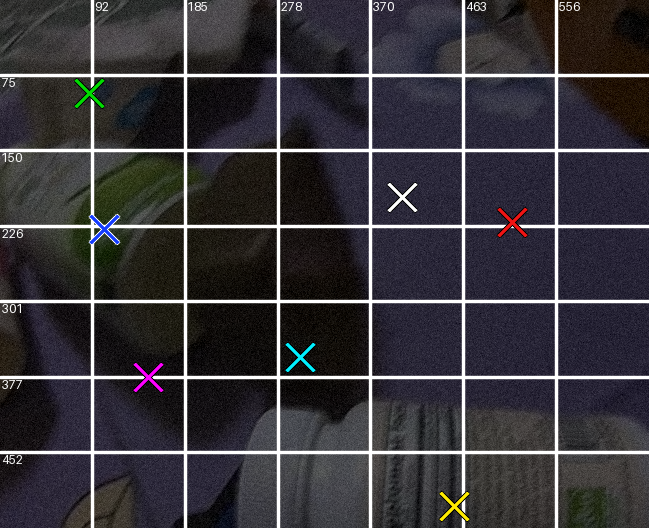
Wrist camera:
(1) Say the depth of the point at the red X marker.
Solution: 200 mm
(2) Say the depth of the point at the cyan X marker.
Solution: 123 mm
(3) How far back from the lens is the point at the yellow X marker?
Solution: 76 mm
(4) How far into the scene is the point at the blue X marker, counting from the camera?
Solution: 134 mm
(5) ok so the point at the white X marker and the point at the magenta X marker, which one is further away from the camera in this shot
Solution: the point at the white X marker
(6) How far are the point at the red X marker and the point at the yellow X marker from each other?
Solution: 149 mm
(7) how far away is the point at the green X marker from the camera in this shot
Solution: 207 mm
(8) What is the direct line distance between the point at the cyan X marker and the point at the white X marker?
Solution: 111 mm
